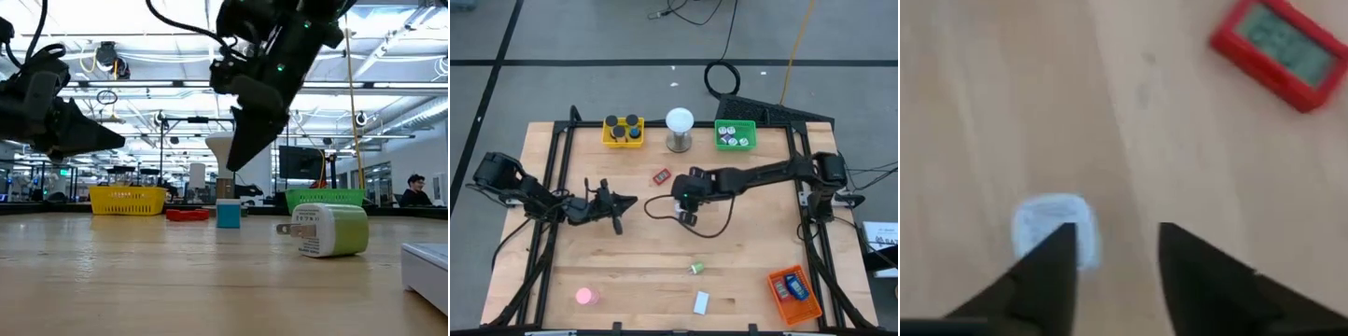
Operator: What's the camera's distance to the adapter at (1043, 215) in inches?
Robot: 7.0 inches
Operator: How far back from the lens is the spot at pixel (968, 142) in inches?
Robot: 7.0 inches
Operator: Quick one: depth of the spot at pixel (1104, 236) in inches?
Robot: 7.2 inches
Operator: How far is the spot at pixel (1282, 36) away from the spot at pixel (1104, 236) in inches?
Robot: 5.0 inches
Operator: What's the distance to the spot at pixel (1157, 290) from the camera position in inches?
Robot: 7.2 inches
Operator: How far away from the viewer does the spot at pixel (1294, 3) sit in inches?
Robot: 8.6 inches
